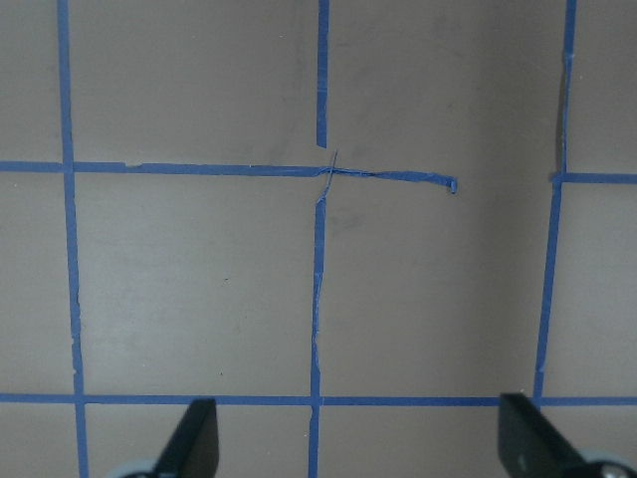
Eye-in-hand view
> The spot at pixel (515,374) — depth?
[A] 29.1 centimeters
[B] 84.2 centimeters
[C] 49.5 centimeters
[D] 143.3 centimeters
C
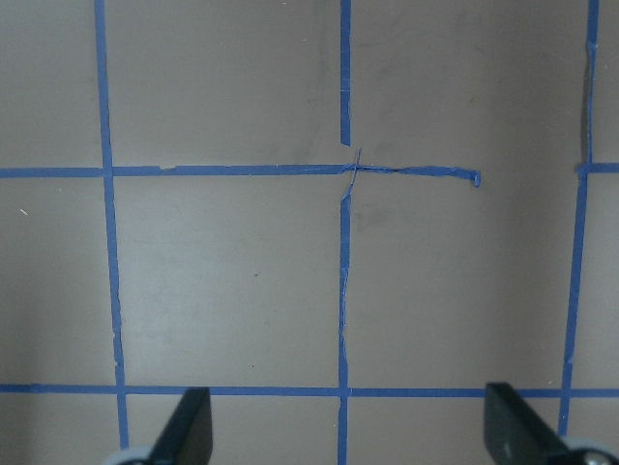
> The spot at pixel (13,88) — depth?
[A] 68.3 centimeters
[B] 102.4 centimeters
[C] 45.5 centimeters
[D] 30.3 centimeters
C
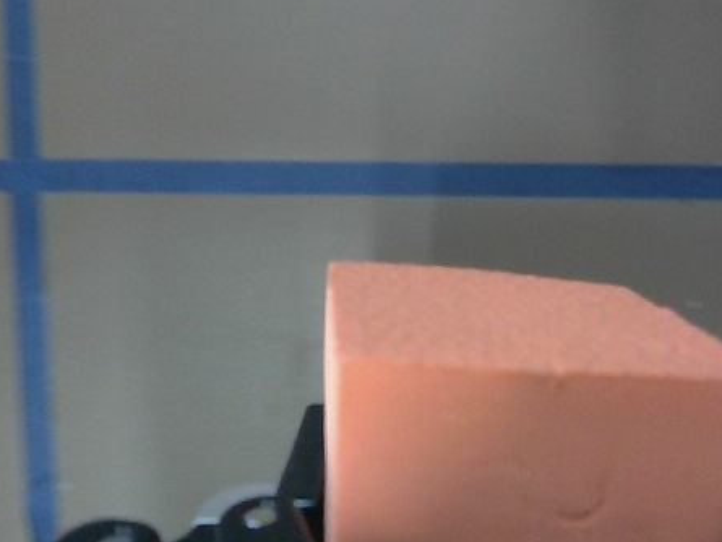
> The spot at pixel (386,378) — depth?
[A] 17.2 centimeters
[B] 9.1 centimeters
B
